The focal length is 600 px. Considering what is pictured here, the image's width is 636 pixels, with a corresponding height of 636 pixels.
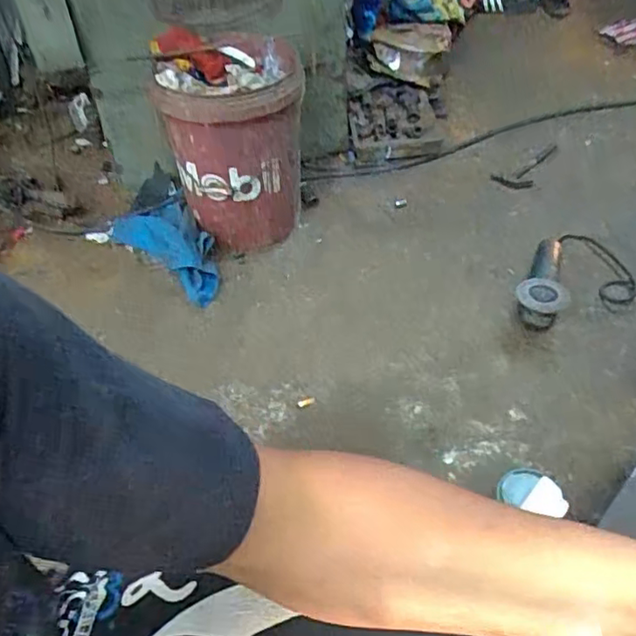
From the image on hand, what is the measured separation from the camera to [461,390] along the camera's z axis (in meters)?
1.10

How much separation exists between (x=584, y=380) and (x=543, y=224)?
0.50 metres

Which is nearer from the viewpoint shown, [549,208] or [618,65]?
[549,208]

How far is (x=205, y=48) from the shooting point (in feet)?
3.79

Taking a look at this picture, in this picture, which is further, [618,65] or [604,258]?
[618,65]

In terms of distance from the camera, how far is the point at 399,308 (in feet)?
4.20

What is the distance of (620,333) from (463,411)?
376mm

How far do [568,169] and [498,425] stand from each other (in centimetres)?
88.9

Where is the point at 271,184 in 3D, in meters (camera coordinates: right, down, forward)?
(-0.096, -0.273, 1.234)

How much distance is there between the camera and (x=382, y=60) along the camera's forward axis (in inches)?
66.39

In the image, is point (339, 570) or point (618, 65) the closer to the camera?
point (339, 570)

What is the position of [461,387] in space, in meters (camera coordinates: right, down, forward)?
(0.267, 0.129, 1.118)

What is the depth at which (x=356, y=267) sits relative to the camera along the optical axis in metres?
1.41

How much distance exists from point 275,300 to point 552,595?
102.9cm

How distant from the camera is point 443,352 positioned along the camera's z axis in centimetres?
117.7

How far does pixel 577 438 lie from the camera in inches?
41.04

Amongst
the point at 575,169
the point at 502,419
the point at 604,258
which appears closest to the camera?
the point at 502,419

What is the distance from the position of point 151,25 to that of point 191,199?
1.115 feet

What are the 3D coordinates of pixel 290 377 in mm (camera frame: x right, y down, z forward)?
(-54, 117, 1174)

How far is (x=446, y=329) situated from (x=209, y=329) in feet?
1.58

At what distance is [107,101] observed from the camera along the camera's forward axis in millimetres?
1280

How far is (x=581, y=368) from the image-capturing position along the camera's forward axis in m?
1.13

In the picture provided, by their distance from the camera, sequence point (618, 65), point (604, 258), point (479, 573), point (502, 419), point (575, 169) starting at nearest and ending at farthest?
point (479, 573) < point (502, 419) < point (604, 258) < point (575, 169) < point (618, 65)
